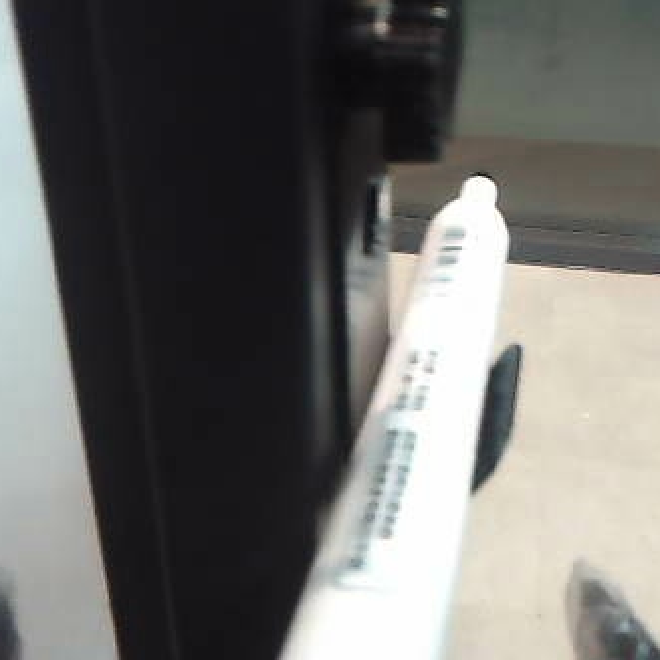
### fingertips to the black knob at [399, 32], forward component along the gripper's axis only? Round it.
The black knob at [399, 32]: 2 centimeters.

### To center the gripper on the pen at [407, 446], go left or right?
Looks like right.

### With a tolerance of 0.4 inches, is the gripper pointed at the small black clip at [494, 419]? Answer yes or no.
no

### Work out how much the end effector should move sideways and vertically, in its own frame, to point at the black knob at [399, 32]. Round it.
It's 1 centimeter to the right and 5 centimeters up in the gripper's frame.

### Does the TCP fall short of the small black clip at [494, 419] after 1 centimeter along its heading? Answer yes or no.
yes

